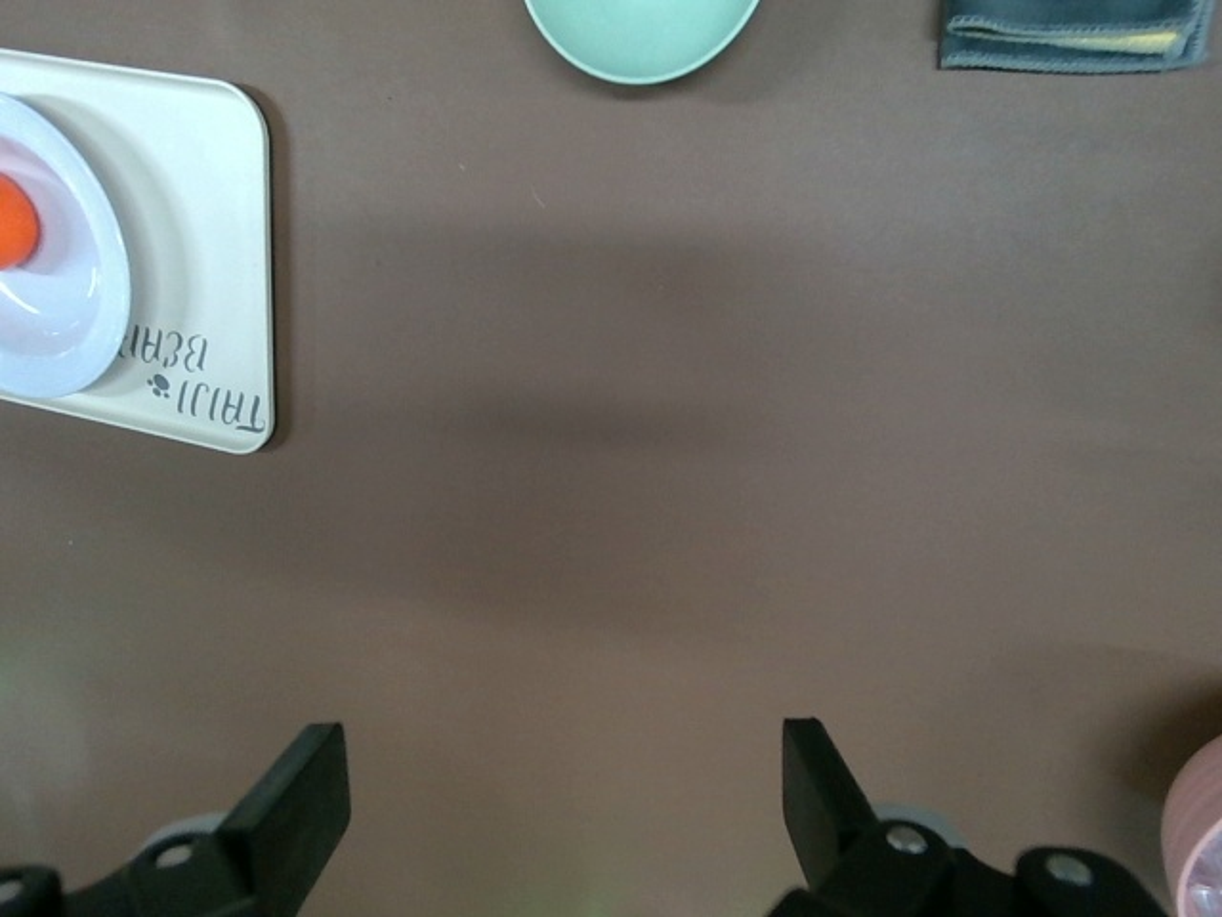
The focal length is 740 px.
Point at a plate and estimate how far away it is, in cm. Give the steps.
Position in the image: (48, 306)
Edges: (64, 138), (64, 394)
Span in pixels = 394 − 138 = 256 px
Real span ≈ 19.8 cm
Distance from the camera = focal length × real span / span in pixels = 740 × 19.8 / 256 = 57.2 cm
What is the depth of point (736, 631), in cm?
53.8
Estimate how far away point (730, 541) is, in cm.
51.7
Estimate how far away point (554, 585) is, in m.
0.560
